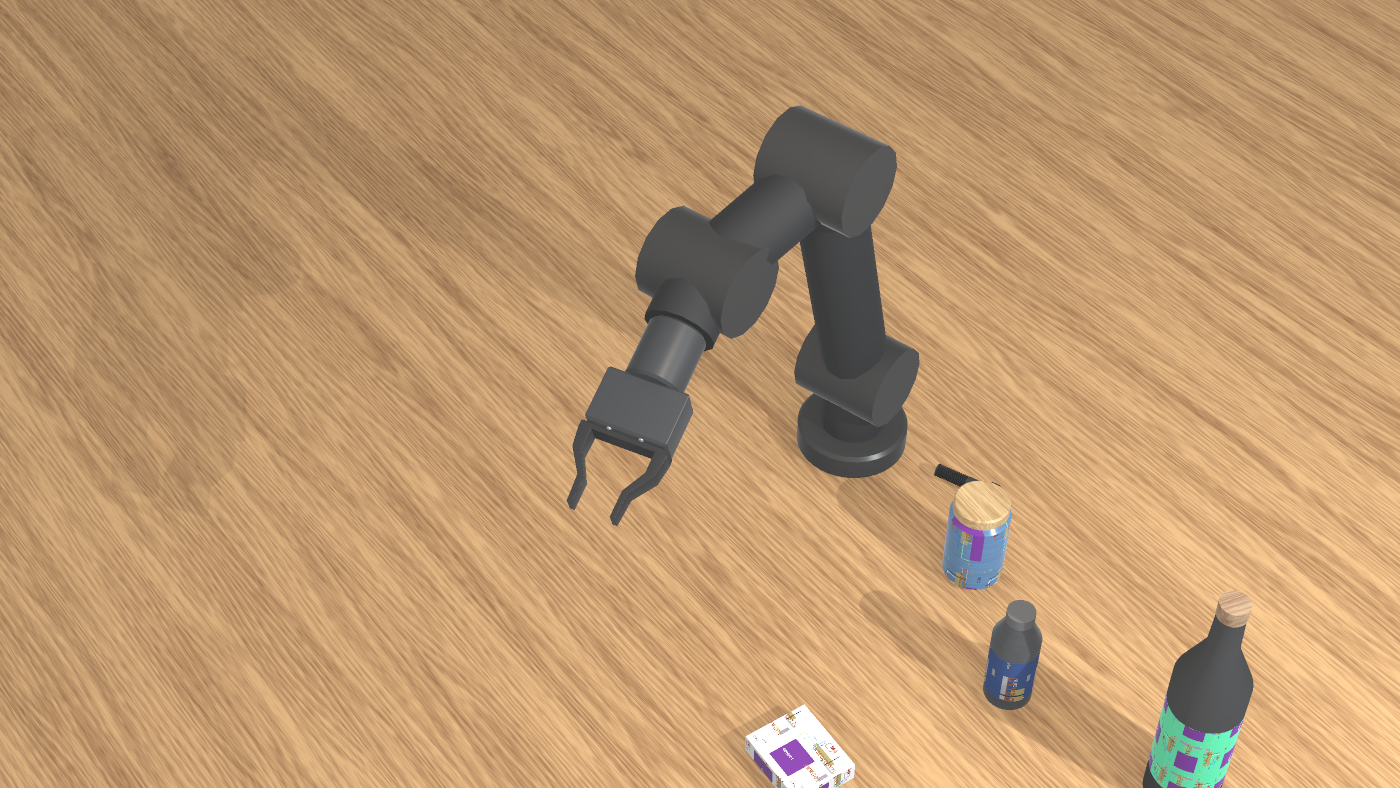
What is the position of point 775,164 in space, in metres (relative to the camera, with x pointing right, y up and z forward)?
(0.074, 0.225, 2.052)

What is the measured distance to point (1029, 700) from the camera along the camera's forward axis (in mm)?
2205

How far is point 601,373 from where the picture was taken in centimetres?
254.3

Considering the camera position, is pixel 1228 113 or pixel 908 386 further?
pixel 1228 113

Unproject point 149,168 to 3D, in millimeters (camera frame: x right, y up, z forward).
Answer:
(-739, 303, 2810)

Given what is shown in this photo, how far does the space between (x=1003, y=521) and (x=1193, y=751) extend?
13.27 inches

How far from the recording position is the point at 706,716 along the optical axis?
2.190m

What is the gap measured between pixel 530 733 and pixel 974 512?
20.64 inches

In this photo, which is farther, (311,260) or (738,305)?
(311,260)

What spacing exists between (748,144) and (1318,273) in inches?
30.24

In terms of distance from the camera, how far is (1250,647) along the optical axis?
2256mm

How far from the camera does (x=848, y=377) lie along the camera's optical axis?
7.650 feet

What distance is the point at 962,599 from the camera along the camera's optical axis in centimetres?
230.0

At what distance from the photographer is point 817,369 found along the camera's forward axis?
7.721 feet

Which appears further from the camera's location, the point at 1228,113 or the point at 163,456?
the point at 1228,113

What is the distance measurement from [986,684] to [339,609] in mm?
704

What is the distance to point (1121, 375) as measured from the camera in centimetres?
254.4
